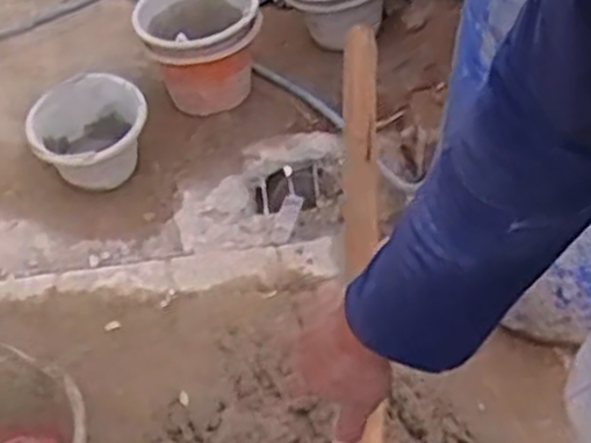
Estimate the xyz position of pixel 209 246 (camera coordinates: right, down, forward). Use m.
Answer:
(-0.169, 0.048, 1.691)

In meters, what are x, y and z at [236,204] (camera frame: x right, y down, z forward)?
(-0.124, -0.036, 1.796)

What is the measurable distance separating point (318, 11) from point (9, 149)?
0.756 metres

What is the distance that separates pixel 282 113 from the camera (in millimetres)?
1943

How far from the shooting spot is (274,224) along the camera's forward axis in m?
1.696

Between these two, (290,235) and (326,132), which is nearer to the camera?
(290,235)

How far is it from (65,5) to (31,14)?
93 mm

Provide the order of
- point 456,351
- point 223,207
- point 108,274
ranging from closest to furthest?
point 456,351
point 108,274
point 223,207

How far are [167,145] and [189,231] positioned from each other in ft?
0.947

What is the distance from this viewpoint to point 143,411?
1.403 meters

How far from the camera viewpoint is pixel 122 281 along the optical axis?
1.600 meters

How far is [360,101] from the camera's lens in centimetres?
75.3

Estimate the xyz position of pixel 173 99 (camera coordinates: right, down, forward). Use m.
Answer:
(-0.298, -0.299, 2.076)

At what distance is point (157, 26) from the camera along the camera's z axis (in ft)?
6.227

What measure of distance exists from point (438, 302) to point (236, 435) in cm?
88.0

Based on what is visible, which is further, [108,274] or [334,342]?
[108,274]

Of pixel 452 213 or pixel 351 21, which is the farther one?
pixel 351 21

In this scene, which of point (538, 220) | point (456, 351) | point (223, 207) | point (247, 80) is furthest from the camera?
point (247, 80)

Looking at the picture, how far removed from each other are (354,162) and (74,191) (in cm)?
114.9

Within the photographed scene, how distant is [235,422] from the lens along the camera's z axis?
137.1 cm

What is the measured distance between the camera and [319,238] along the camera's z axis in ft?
5.490

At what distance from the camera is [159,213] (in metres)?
1.759

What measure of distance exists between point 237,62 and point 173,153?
26.9 cm
